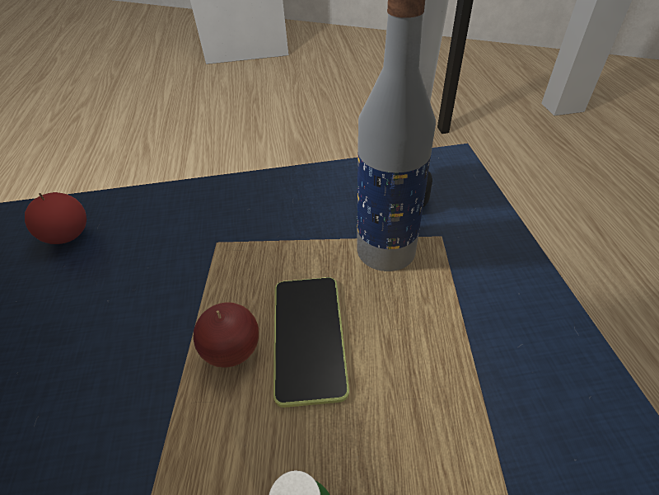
Operator: How far is the phone seen at (308, 344) to the spot at (203, 241)?
Robot: Approximately 22.5 cm.
Operator: What's the z-distance of the bottle seen at (394, 147) from the camera?
Robot: I'd estimate 40.0 cm.
Operator: delta depth the spot at (203, 241) vs the spot at (394, 205)?
Robot: 12.9 cm.
Operator: Which is nearest the camera out of the spot at (397, 130) and the spot at (315, 310)?
Robot: The spot at (397, 130) is closer.
Operator: Estimate how far from the lens the phone seen at (308, 344) is.
Robot: Roughly 45.3 cm from the viewpoint.
Operator: So how far away from us is the spot at (79, 233) in this picture?
Robot: About 57.9 cm from the camera.
